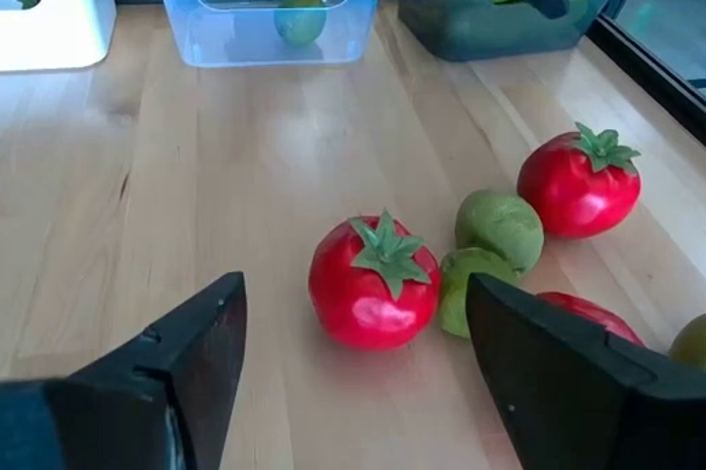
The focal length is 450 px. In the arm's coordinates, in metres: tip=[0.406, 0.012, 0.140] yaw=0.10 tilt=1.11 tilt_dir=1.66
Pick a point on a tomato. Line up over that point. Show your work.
Tomato: pixel (578, 183)
Spot straight below the gripper: (329, 465)
Error right in the image ≈ 0.150 m
Error up in the image ≈ 0.143 m
Image right, in the arm's axes = (cos(yaw), sin(yaw)) = (cos(0.10), sin(0.10)) = (0.995, 0.100)
Image up, in the arm's axes = (-sin(yaw), cos(yaw)) = (-0.100, 0.995)
Move = error right · image right + error up · image up = 0.150 · (0.995, 0.100) + 0.143 · (-0.100, 0.995) = (0.135, 0.157) m
Goal = tip + move = (0.406, 0.012) + (0.135, 0.157) = (0.541, 0.169) m
Distance to move = √(0.135² + 0.157²) = 0.207 m
Lined up to begin with (within 0.02 m)? 0.207 ≥ 0.02, so no
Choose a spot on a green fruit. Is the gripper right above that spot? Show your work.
Green fruit: pixel (499, 227)
Spot straight below the gripper: (329, 465)
Error right in the image ≈ 0.100 m
Error up in the image ≈ 0.120 m
Image right, in the arm's axes = (cos(yaw), sin(yaw)) = (cos(0.10), sin(0.10)) = (0.995, 0.100)
Image up, in the arm's axes = (-sin(yaw), cos(yaw)) = (-0.100, 0.995)
Move = error right · image right + error up · image up = 0.100 · (0.995, 0.100) + 0.120 · (-0.100, 0.995) = (0.088, 0.129) m
Goal = tip + move = (0.406, 0.012) + (0.088, 0.129) = (0.494, 0.141) m
Distance to move = √(0.088² + 0.129²) = 0.156 m
Lined up (within 0.02 m)? 0.156 ≥ 0.02, so no
